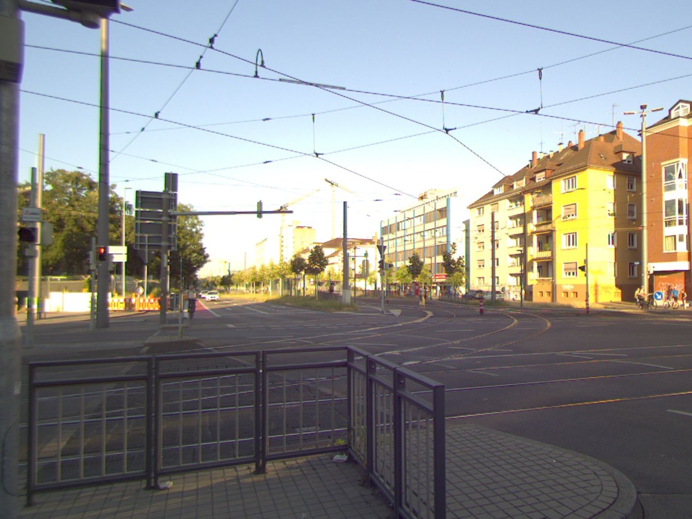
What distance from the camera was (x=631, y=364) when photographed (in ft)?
30.2

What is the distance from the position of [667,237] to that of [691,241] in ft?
6.74

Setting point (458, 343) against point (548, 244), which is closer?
point (458, 343)

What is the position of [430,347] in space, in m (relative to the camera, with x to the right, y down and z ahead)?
(2.11, 2.11, 12.38)

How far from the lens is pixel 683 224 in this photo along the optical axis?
43864 millimetres

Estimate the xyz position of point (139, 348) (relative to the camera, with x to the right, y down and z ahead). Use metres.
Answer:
(-4.96, 2.09, 12.93)

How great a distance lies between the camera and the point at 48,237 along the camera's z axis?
14356mm

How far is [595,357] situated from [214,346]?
29.9 ft

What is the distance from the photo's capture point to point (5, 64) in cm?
219

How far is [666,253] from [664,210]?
6713 millimetres

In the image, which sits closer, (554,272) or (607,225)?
(607,225)

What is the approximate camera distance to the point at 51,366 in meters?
10.4

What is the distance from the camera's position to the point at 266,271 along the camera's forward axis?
255 feet

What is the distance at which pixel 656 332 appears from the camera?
14.9m

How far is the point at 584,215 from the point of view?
5440 cm

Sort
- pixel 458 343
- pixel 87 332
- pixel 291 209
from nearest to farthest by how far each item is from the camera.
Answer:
pixel 458 343
pixel 87 332
pixel 291 209

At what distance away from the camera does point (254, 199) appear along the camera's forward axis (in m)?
27.2

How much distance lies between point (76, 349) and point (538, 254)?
57.9m

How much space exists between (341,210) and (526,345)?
30.2 metres

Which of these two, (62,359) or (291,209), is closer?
(62,359)

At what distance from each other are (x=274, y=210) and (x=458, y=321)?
1157 cm

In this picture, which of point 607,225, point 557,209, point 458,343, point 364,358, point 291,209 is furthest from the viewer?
point 557,209

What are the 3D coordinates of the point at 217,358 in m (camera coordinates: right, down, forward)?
(-2.68, 2.02, 11.09)
